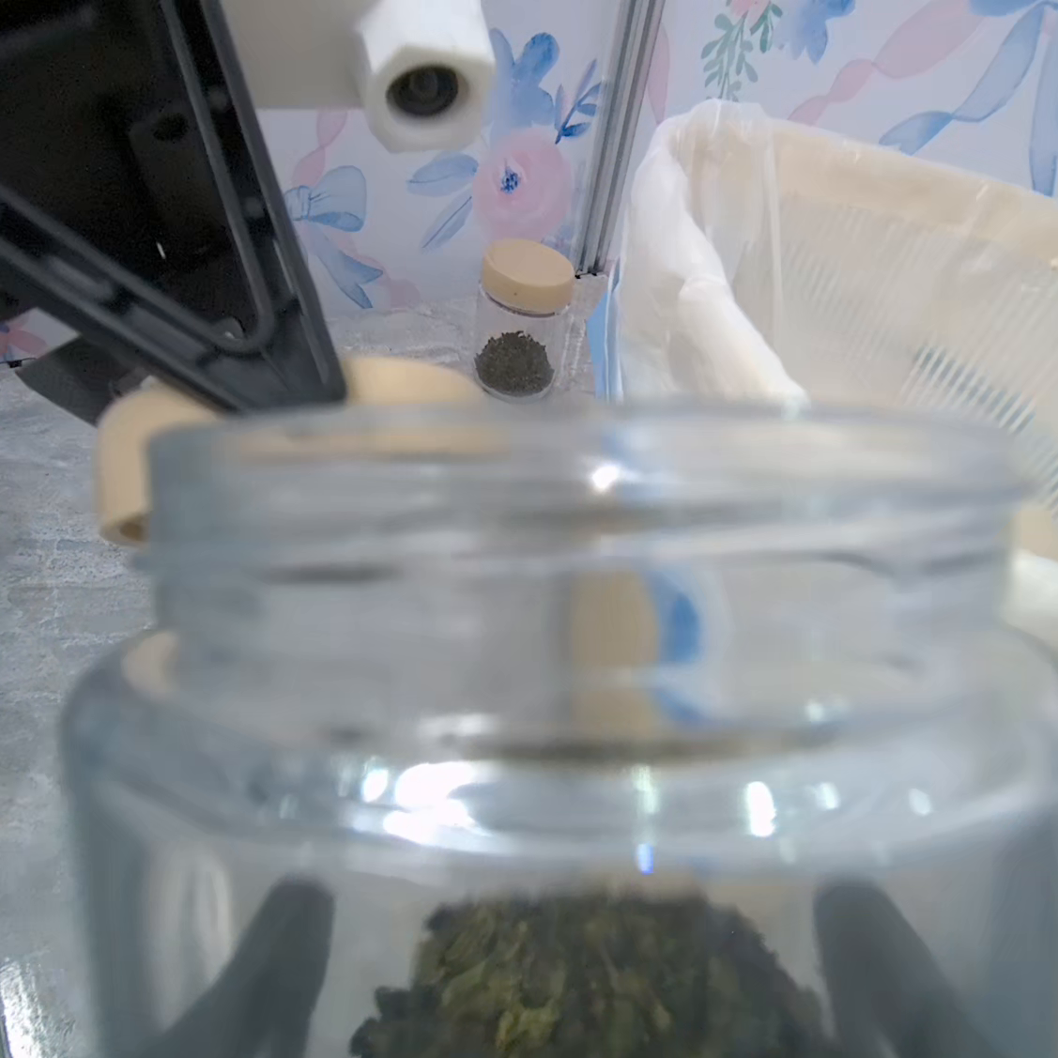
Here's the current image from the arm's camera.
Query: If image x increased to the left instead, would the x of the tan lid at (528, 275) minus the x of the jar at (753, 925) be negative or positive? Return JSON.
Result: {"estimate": "positive"}
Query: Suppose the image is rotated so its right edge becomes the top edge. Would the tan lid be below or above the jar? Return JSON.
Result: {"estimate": "below"}
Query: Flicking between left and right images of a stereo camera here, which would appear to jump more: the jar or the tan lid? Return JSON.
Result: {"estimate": "the jar"}
